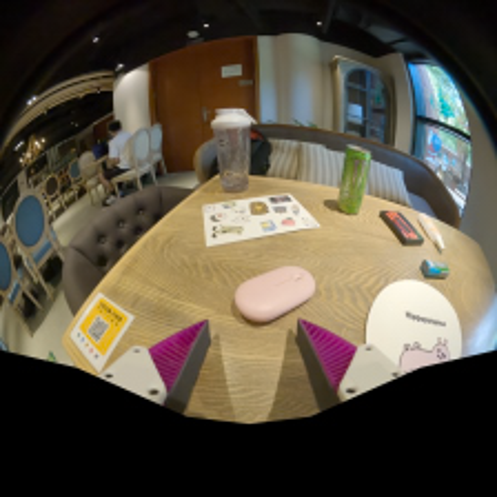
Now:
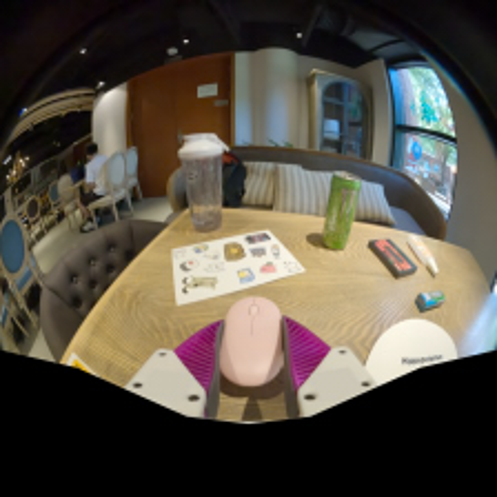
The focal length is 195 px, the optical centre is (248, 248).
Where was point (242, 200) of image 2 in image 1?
[267, 173]
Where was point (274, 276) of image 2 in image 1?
[292, 227]
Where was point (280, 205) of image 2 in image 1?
[303, 178]
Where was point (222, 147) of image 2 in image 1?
[251, 120]
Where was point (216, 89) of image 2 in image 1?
[240, 70]
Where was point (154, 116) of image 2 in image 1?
[178, 95]
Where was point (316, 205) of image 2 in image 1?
[337, 180]
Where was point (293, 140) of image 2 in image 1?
[318, 122]
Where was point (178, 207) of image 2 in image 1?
[205, 178]
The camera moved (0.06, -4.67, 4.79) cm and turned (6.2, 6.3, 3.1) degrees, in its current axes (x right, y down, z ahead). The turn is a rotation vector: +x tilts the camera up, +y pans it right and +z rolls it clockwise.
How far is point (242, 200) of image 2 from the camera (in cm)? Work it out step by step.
Same point in image 1: (267, 173)
Lens distortion: small
With the camera's turn undone = (267, 173) rotated by (-6.2, -6.3, -3.1) degrees = (242, 196)
Parallax in y = 196 - 200 = -4 px, too small to triangulate
Depth ~ 116.7 cm
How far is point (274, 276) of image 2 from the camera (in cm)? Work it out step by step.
Same point in image 1: (292, 227)
Lens distortion: small
With the camera's turn undone = (292, 227) rotated by (-6.2, -6.3, -3.1) degrees = (269, 247)
Parallax in y = 247 - 276 = -29 px
Pixels from centre = 247 - 248 = -1 px
Depth = (focal length * move down - pixels from centre * move ahead) / parallax = (195 * (-4.67) - (-1) * 4.79) / (-29) = (-910.65 - (-4.79)) / (-29) = -905.86 / (-29) = 31.2 cm
